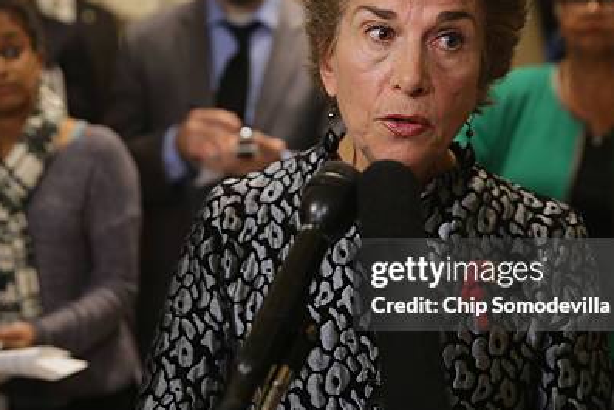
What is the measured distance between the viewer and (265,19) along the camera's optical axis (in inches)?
226

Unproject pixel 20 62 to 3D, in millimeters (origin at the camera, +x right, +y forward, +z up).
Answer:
(-554, 5134, 276)

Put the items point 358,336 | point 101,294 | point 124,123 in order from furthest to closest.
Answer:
point 124,123, point 101,294, point 358,336

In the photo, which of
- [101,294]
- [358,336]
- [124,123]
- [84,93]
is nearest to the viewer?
[358,336]

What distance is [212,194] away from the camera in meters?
2.97

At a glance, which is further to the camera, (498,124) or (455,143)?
(498,124)

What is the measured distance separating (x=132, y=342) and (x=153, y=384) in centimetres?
226

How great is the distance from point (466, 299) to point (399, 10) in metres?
0.31

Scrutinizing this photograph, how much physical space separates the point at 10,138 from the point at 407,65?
2.54 meters

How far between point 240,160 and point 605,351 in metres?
2.28

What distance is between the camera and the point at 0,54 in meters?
5.11

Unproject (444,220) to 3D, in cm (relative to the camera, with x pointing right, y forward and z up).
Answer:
(15, 284, -2)

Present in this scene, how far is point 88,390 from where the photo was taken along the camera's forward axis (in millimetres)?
4857

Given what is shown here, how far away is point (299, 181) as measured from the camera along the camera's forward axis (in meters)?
2.91

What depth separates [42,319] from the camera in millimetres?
4742

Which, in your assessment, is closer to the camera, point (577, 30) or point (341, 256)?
point (341, 256)

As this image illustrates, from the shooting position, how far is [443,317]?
2.73m

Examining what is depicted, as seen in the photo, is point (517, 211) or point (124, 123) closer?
point (517, 211)

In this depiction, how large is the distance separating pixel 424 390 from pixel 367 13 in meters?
0.89

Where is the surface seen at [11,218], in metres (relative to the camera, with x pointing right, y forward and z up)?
(-0.55, 4.94, -0.03)

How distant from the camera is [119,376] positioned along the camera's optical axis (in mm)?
4948

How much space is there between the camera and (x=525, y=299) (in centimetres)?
278

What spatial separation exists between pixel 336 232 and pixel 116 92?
154 inches
